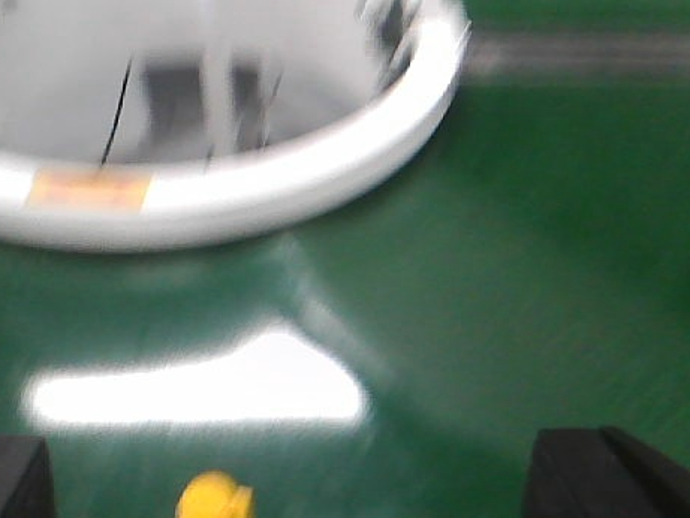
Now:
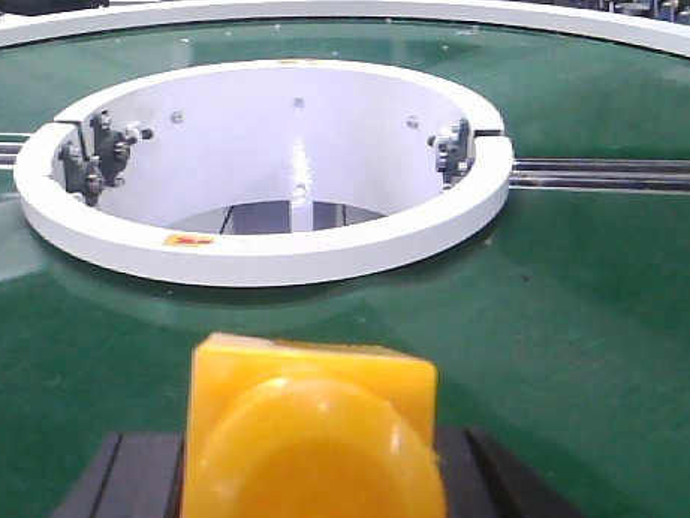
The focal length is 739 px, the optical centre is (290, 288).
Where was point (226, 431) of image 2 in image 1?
moved
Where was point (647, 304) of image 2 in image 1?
[616, 256]
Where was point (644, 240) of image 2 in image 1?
[615, 155]
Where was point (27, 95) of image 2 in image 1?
out of view
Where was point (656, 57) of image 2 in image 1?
out of view
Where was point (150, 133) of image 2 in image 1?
out of view
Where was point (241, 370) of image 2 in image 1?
moved
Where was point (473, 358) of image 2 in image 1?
[417, 347]
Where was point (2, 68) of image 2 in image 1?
out of view
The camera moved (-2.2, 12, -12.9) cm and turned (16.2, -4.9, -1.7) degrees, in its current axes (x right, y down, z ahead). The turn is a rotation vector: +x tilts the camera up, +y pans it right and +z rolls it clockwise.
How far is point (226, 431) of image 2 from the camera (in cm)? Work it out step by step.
Same point in image 1: it moved, so can't triangulate
Estimated depth: about 9.2 cm
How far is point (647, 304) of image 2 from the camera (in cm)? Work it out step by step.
Same point in image 1: (616, 256)
Lens distortion: small
Without the rotation = (616, 256) rotated by (-16.2, 4.9, 1.7) degrees = (704, 483)
Parallax in y = 483 - 304 = 179 px
Pixels from centre = 483 - 288 = 195 px
Depth = (focal length * move down - pixels from centre * move ahead) / parallax = (739 * 12 - 195 * (-12.9)) / 179 = (8868 - (-2515.5)) / 179 = 11383.5 / 179 = 63.6 cm
